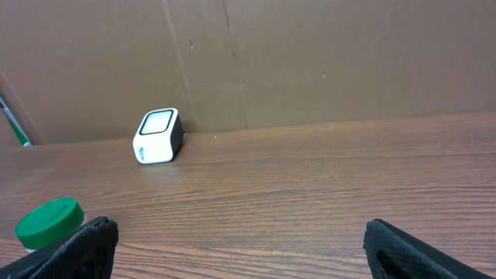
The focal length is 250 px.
The green-lidded jar is at a depth of 11.7 inches.
